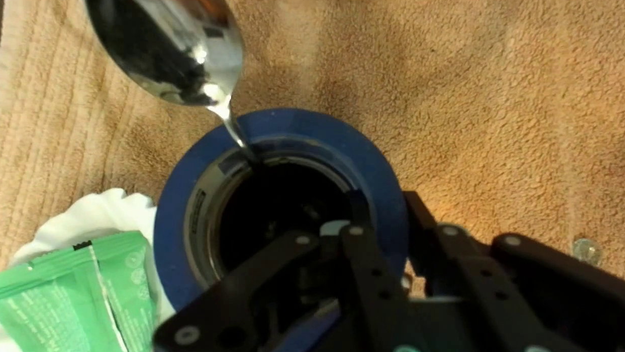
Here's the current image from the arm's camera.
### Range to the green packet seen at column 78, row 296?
About 8.7 in.

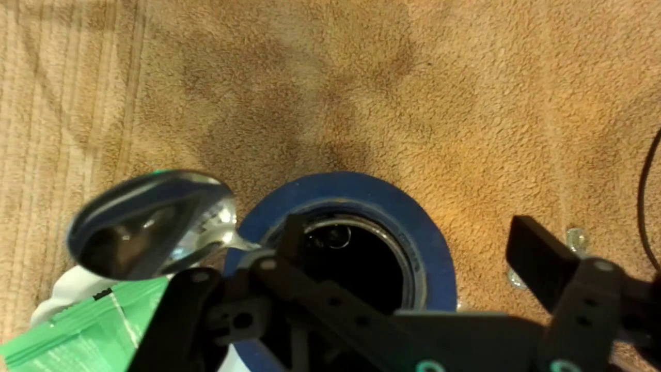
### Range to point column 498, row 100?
About 10.9 in.

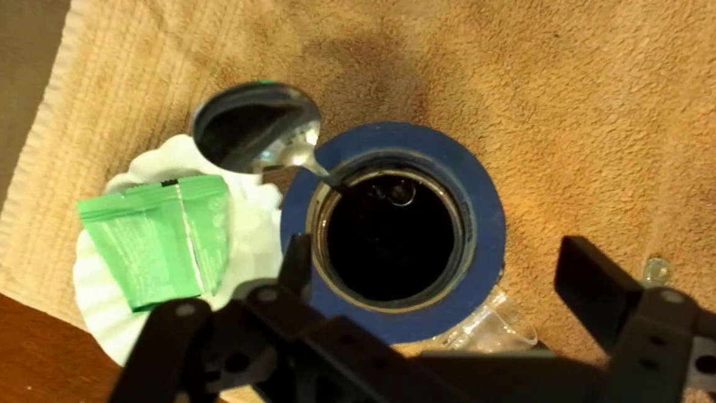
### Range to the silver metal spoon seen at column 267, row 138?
About 6.5 in.

